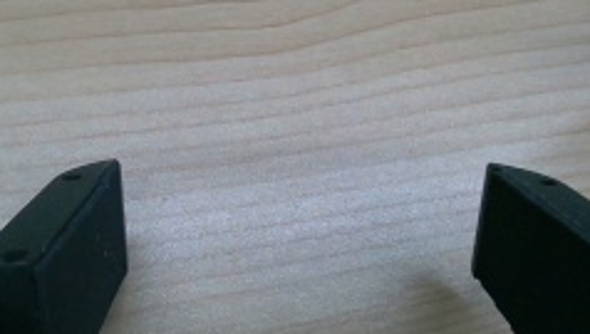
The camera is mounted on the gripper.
[INFO] est. distance pixel 524,298 to pixel 521,275 (mm): 3
[INFO] pixel 524,298 camera range (mm): 84
[INFO] distance camera to pixel 206,129 (mm): 121
[INFO] pixel 571,92 to pixel 313,258 straight line (mm): 84
